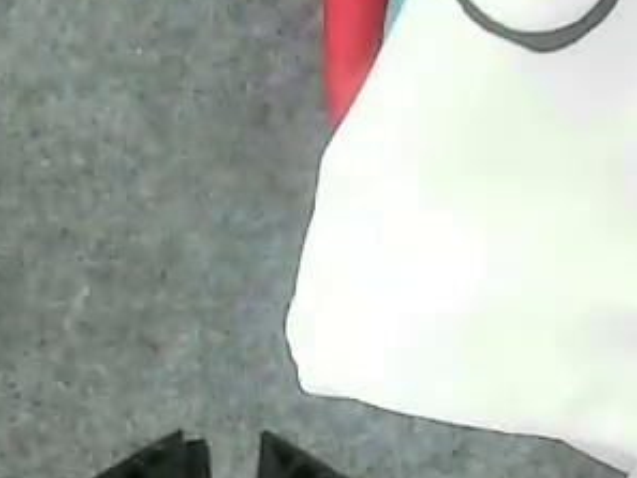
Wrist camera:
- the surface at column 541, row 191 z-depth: 173 mm
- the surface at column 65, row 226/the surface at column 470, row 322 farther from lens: the surface at column 65, row 226
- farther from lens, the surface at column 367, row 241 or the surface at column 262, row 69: the surface at column 262, row 69
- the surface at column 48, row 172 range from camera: 219 mm
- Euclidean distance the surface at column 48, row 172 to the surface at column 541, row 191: 110 mm
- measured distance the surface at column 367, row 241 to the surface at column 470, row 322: 25 mm
